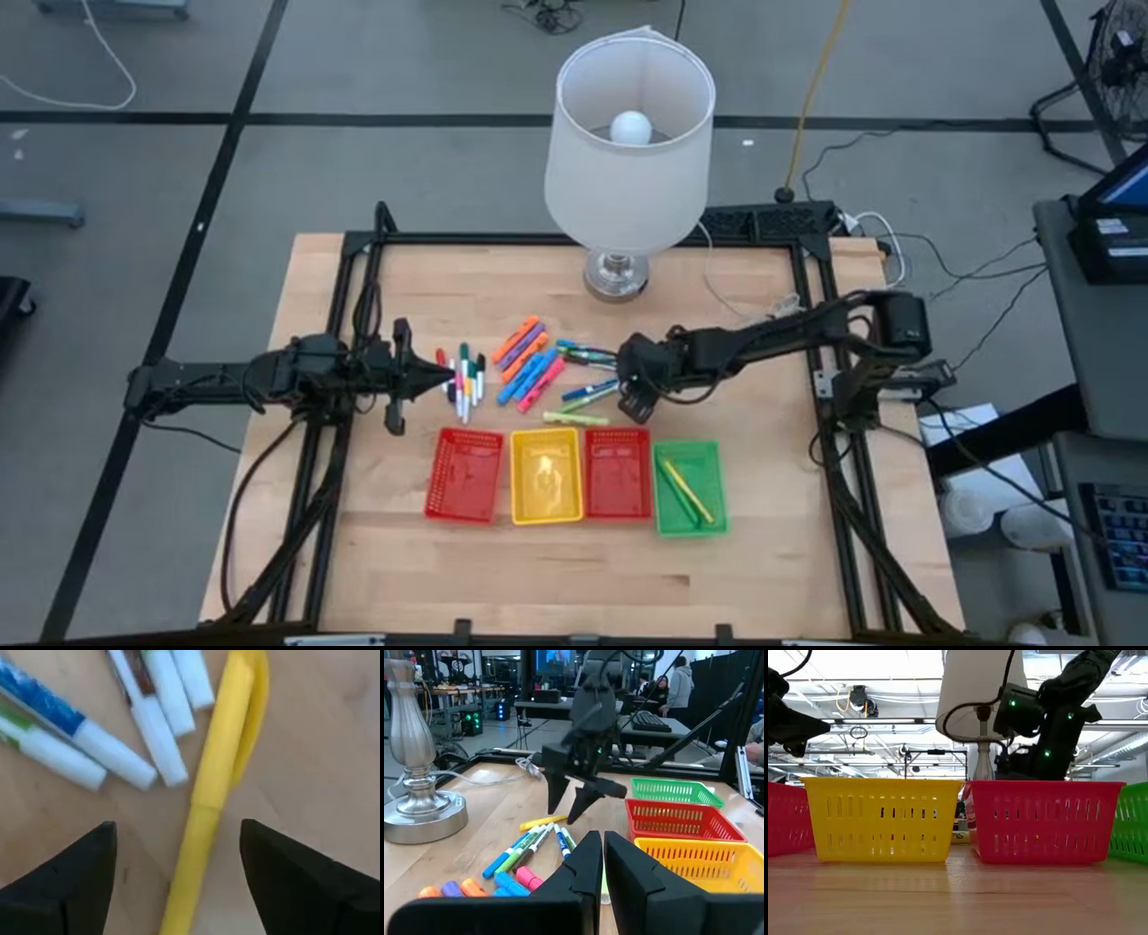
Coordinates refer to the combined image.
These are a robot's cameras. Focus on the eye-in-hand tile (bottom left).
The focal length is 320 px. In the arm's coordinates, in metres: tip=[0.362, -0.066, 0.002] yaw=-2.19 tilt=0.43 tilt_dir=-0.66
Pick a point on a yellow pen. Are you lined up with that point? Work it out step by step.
Yellow pen: pixel (208, 812)
Spot straight below the gripper: (175, 831)
Offset right in the image ≈ 0.010 m
Offset up in the image ≈ 0.006 m
Image right, in the arm's axes = (cos(yaw), sin(yaw)) = (cos(-2.19), sin(-2.19)) = (-0.580, -0.814)
Image up, in the arm's axes = (-sin(yaw), cos(yaw)) = (0.814, -0.580)
Move = offset right · image right + offset up · image up = 0.010 · (-0.580, -0.814) + 0.006 · (0.814, -0.580) = (-0.001, -0.012) m
Goal = tip + move = (0.362, -0.066) + (-0.001, -0.012) = (0.361, -0.078) m
Length of the move = √((-0.001)² + (-0.012)²) = 0.012 m
Lined up (within 0.02 m)? 0.012 < 0.02, so yes
